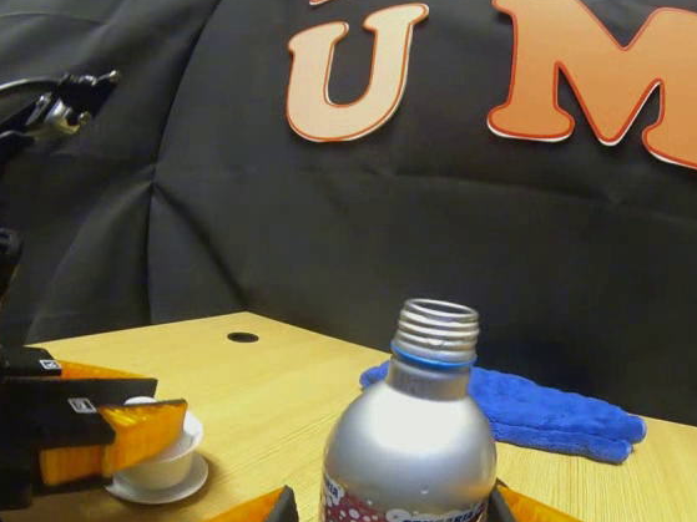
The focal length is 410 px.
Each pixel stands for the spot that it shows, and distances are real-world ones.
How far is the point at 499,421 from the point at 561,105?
1.472ft

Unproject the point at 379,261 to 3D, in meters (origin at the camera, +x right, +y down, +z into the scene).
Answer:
(0.046, 0.000, 0.594)

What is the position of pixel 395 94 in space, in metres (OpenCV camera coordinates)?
(0.064, -0.293, 0.567)

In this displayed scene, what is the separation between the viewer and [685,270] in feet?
1.132

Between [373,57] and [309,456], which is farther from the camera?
[373,57]

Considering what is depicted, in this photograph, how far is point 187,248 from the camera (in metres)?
0.815

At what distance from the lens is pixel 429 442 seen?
9.7cm

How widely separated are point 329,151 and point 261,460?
52.3cm

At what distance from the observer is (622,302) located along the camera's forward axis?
39.5 cm

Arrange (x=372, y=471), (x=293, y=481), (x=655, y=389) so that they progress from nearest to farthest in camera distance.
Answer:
(x=372, y=471)
(x=293, y=481)
(x=655, y=389)

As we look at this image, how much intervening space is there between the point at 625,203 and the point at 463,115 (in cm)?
24.9

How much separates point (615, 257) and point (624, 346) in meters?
0.126

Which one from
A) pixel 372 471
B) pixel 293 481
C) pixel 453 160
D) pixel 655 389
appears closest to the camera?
pixel 372 471

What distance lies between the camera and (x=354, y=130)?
613 mm

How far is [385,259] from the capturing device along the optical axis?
58.9 centimetres

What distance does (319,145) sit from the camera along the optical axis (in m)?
0.649

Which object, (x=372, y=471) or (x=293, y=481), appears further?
(x=293, y=481)

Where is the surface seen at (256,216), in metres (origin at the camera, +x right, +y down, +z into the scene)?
(-0.172, -0.098, 0.737)

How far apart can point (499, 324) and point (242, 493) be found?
1.282 feet

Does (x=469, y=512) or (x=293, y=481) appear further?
(x=293, y=481)

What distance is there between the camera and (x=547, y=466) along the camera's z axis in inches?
11.82

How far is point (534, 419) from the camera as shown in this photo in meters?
0.370

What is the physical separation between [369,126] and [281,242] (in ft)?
0.892
